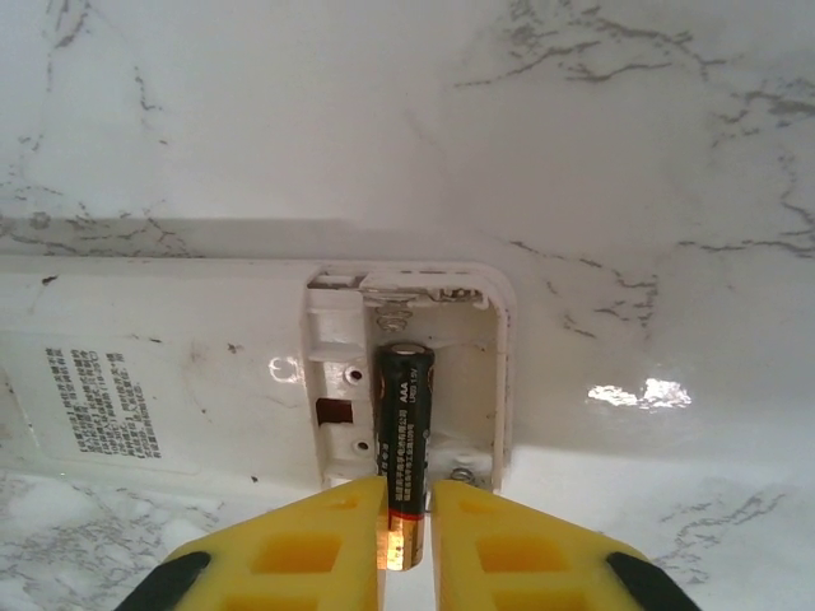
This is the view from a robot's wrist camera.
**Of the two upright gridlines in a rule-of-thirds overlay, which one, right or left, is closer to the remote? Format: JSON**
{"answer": "left"}

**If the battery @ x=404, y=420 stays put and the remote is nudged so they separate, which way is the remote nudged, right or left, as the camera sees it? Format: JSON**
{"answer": "left"}

